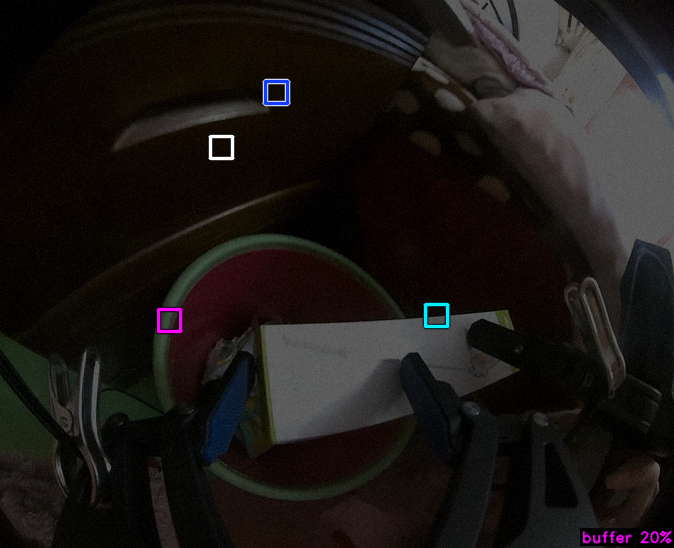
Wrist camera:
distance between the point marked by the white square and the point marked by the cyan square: 30 centimetres
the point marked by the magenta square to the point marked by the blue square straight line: 18 centimetres
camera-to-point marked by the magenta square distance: 17 centimetres
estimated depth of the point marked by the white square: 14 centimetres
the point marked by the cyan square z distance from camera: 31 centimetres
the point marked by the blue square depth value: 12 centimetres
